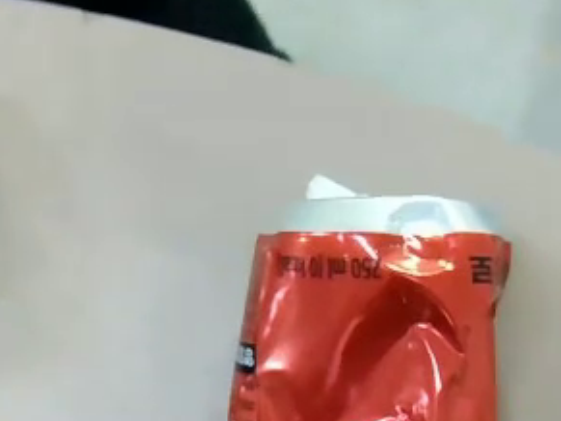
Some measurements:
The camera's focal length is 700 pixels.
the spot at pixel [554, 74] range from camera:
107.8 cm.
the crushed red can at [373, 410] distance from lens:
11.7 cm.
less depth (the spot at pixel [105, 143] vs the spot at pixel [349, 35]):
The spot at pixel [105, 143].
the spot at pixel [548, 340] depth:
15.5 cm.
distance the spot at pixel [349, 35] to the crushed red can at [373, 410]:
106.0 cm.
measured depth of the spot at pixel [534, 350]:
15.5 cm.
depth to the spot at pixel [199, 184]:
17.5 cm.
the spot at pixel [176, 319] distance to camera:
16.7 cm.
